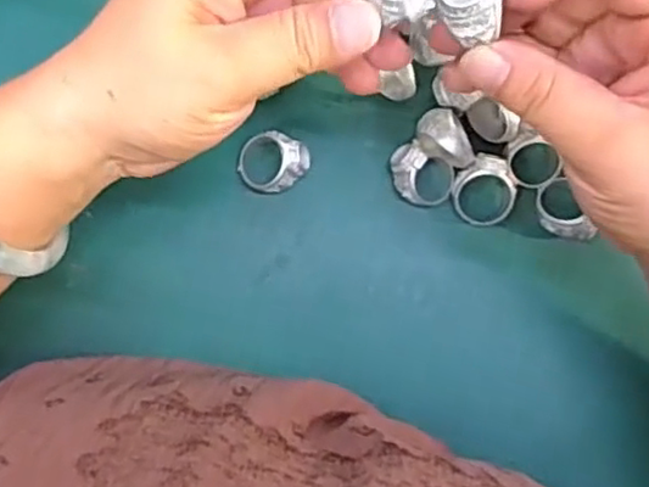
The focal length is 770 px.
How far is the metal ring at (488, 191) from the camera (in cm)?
32.4
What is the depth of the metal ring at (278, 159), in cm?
32.2
